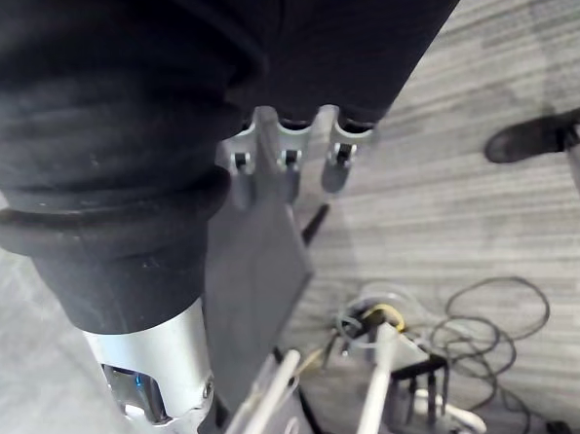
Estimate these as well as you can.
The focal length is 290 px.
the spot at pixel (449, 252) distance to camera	699 millimetres
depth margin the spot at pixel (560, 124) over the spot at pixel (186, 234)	440 millimetres
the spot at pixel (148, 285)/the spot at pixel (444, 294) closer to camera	the spot at pixel (148, 285)
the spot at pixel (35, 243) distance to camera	49 millimetres
